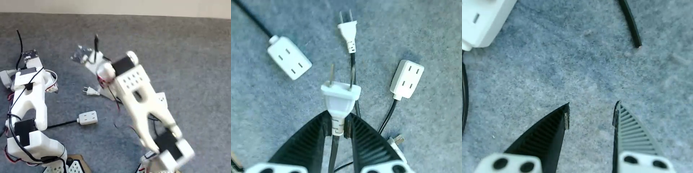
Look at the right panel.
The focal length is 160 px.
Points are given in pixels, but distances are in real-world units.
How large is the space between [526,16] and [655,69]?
0.12 m

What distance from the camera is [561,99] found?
145mm

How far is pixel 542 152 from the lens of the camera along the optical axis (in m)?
0.09

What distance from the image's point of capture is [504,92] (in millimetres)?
148

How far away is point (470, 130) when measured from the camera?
0.504 feet

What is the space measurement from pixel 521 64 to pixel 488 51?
3.0 cm

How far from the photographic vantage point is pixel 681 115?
15.1cm

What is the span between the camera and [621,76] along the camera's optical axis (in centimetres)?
14.4

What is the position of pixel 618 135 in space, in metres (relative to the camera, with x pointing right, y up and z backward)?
(0.024, -0.028, -0.094)

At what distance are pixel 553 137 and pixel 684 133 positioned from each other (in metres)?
0.13

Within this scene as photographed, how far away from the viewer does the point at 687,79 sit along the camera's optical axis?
0.14 m

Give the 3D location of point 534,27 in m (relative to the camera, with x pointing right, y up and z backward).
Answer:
(-0.036, 0.050, -0.137)

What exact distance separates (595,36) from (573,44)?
1.9cm

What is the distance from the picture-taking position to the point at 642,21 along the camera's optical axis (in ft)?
0.44

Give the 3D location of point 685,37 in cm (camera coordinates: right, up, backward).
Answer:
(9.0, 4.2, -13.6)

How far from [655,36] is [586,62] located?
0.201ft

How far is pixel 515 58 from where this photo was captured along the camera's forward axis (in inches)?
5.57

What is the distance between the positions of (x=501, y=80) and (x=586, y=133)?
91 millimetres
